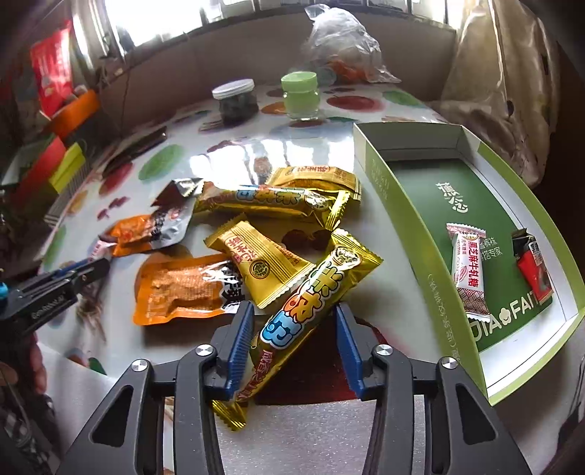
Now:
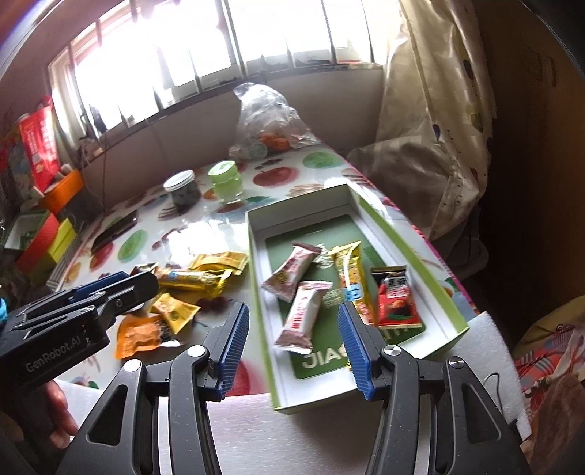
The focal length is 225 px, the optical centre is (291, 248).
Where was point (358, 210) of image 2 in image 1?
[472, 158]
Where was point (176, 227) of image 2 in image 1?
[228, 140]
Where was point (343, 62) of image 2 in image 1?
[417, 15]
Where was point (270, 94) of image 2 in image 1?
[350, 19]
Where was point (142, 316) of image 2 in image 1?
[180, 256]
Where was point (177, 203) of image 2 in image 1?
[227, 116]
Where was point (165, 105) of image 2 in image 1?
[211, 20]
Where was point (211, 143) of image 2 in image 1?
[263, 64]
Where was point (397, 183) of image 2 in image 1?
hidden
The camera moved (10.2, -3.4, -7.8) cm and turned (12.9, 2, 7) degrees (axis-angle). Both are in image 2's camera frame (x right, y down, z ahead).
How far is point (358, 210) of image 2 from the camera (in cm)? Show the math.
In image 1: (472, 158)
Lens distortion: too large to triangulate
Estimated depth ≈ 28.9 cm
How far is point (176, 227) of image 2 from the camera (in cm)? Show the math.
In image 1: (228, 140)
Lens distortion: too large to triangulate
Estimated depth ≈ 37.9 cm
